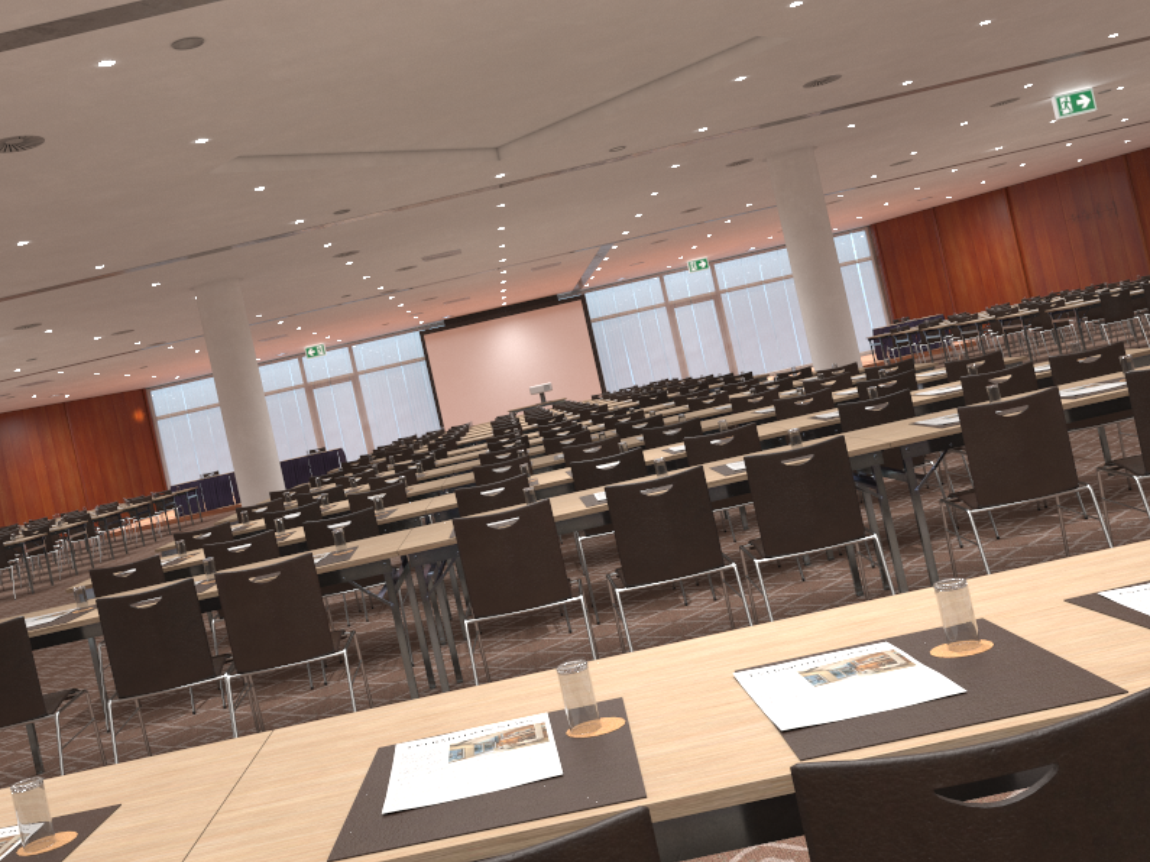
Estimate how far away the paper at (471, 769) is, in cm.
215.6
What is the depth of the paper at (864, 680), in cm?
212.4
